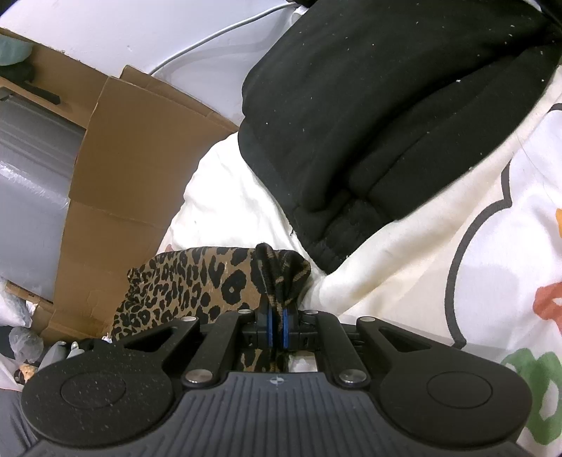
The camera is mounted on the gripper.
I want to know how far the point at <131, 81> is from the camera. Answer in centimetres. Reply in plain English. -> The point at <131, 81> sits 25.2 centimetres from the camera.
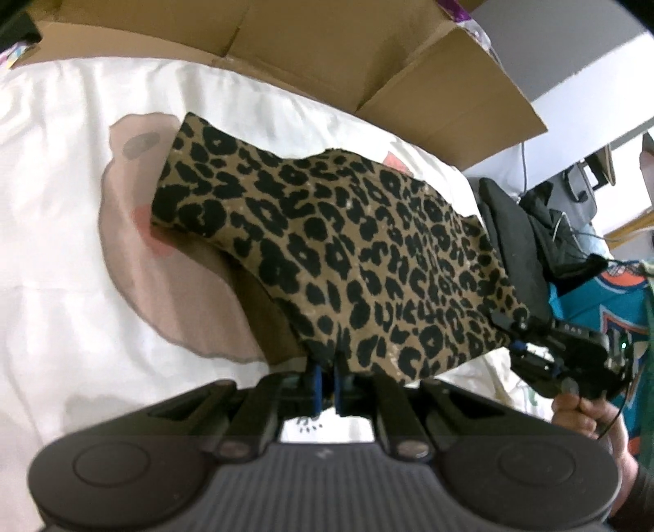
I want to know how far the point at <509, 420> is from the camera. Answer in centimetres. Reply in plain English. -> The point at <509, 420> sits 6.4 centimetres from the camera.
